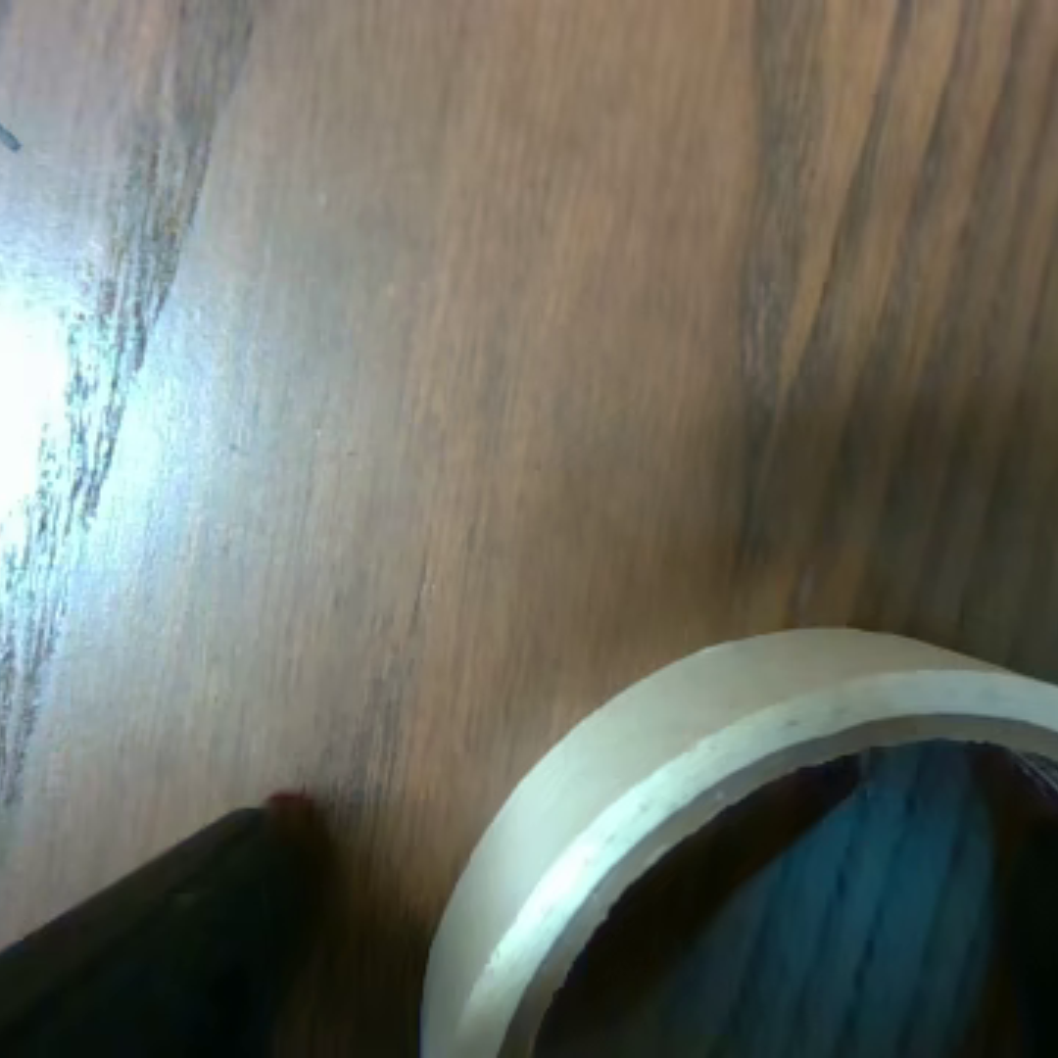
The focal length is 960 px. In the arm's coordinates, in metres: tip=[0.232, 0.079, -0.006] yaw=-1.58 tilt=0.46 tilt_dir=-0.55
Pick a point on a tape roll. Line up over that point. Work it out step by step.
Tape roll: pixel (789, 700)
Going straight down, the gripper lands at: (609, 827)
Gap right in the picture ≈ 0.011 m
Gap up in the picture ≈ 0.019 m
Picture right, in the arm's axes = (cos(yaw), sin(yaw)) = (cos(-1.58), sin(-1.58)) = (-0.009, -1.000)
Picture up, in the arm's axes = (-sin(yaw), cos(yaw)) = (1.000, -0.009)
Move = gap right * picture right + gap up * picture up = 0.011 * (-0.009, -1.000) + 0.019 * (1.000, -0.009) = (0.019, -0.011) m
New position = tip + move = (0.232, 0.079) + (0.019, -0.011) = (0.251, 0.068) m
Distance to move = sqrt(0.019^2 + (-0.011)^2) = 0.022 m
Already lined up (within 0.02 m)? 0.022 >= 0.02, so no
